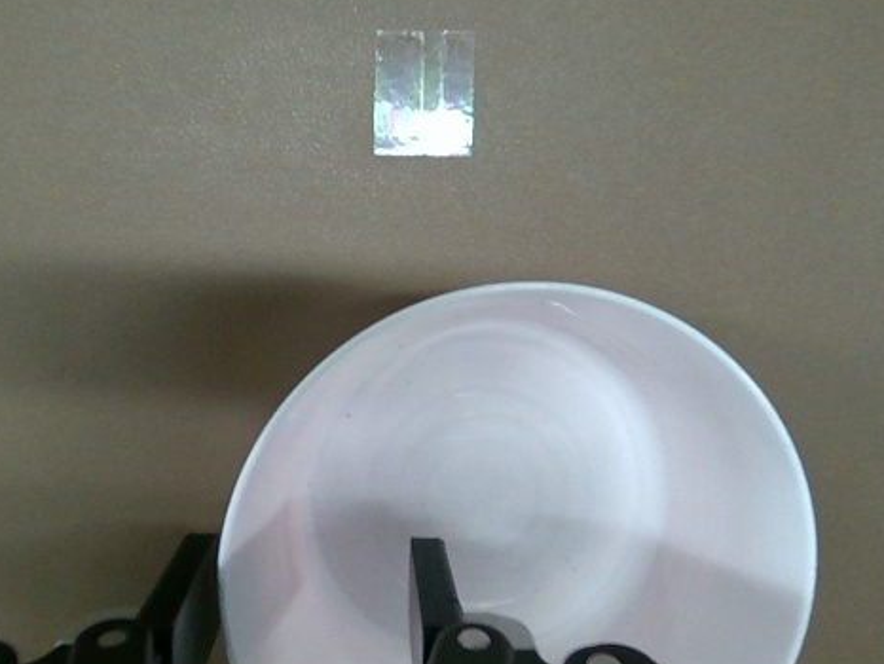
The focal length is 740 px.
[request] Measured horizontally, which side edge of the photo is a shorter distance from the white bowl @ 607,479: left or right?
[reply] right
[request] Would rotating the camera to the right push the white bowl @ 607,479 further from the centre of view?
[reply] no
